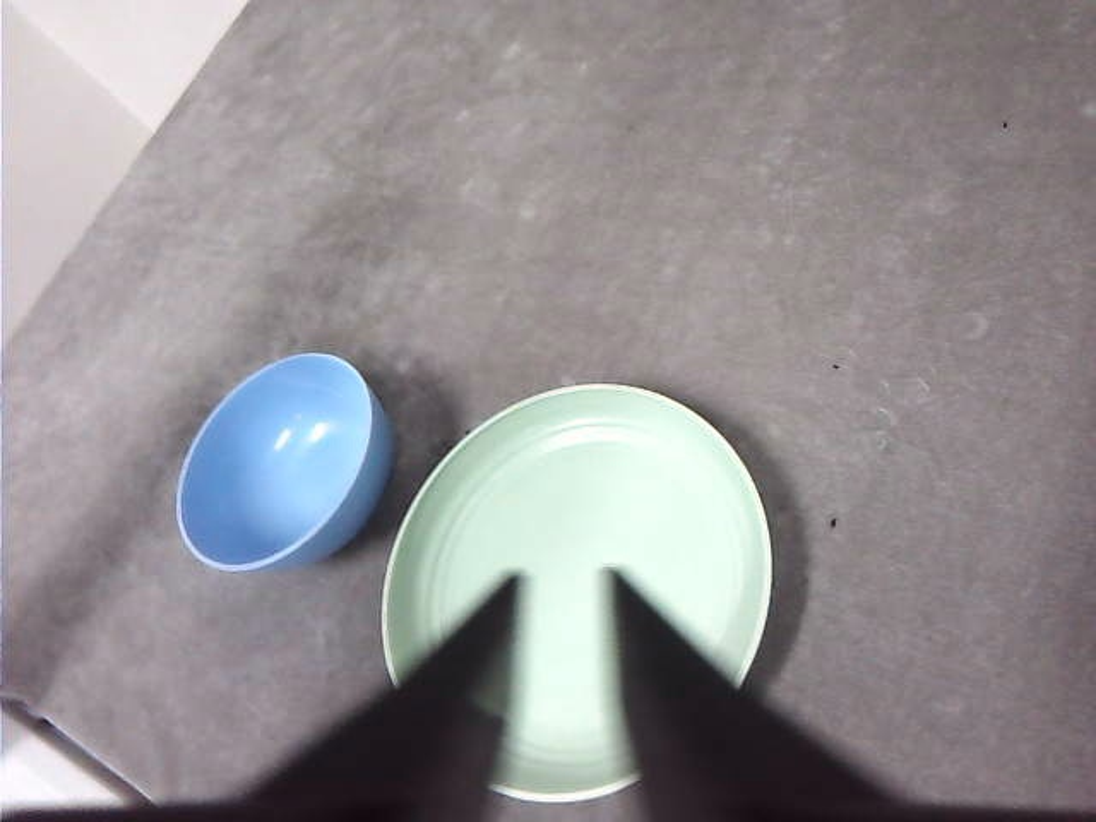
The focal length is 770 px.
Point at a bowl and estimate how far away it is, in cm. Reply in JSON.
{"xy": [286, 466], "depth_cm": 49.4}
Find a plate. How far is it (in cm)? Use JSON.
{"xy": [584, 480], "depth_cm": 41.4}
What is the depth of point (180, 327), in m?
0.631
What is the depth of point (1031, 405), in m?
0.345
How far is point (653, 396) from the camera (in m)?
0.395
